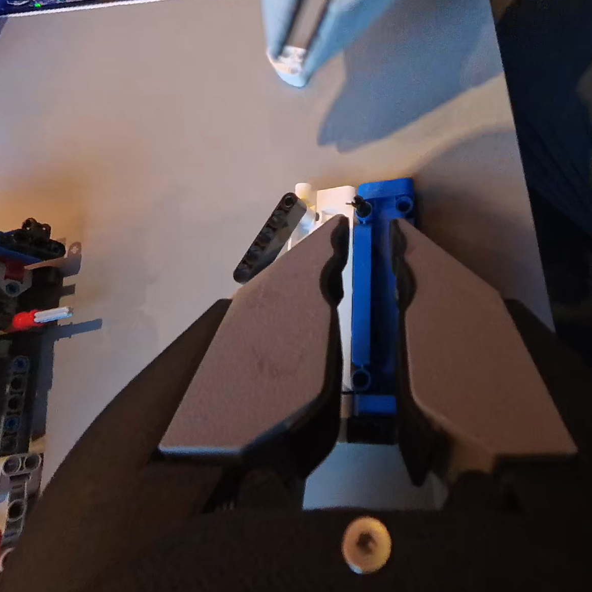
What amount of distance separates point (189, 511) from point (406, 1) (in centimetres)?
21.9

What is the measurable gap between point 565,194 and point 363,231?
231mm

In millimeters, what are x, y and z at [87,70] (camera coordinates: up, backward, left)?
(132, -251, 117)

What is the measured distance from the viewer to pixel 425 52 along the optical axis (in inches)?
6.70

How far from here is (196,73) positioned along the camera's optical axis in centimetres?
22.0

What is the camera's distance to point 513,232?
140mm

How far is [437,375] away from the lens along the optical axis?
74 millimetres

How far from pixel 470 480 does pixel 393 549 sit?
0.051 ft

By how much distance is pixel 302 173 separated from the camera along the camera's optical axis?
0.596 feet

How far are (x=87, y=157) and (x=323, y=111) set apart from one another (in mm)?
131

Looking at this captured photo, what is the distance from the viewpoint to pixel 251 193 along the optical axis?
19.0cm

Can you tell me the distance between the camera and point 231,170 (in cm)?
19.7

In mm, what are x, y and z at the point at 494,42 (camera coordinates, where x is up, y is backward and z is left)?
(112, -158, -87)

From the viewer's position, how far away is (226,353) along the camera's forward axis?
0.09m

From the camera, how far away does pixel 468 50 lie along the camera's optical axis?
0.16m

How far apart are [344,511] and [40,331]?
197mm

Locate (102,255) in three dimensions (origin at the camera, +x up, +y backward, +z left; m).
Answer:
(0.021, -0.215, 0.089)
